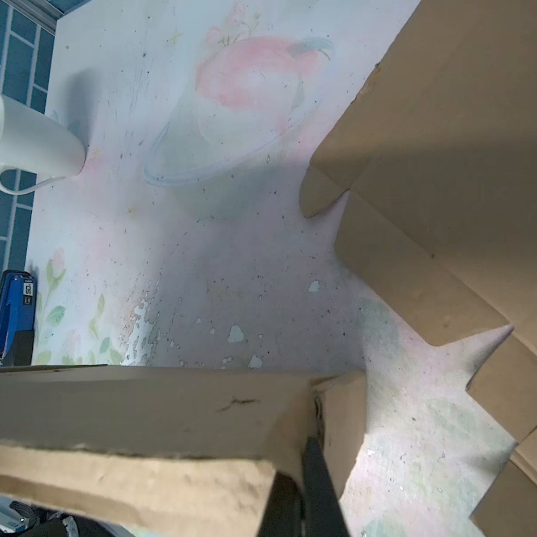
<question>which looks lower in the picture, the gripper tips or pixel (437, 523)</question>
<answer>In the picture, pixel (437, 523) appears lower than the gripper tips.</answer>
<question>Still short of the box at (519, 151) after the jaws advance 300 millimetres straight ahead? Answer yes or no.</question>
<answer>No</answer>
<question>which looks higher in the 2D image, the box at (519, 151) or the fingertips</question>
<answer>The box at (519, 151) is higher in the 2D image.</answer>
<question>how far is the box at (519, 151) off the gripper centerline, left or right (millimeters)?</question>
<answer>My estimate is 160 millimetres right.</answer>
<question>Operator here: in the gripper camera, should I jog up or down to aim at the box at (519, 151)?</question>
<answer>Up, as the camera sees it.</answer>
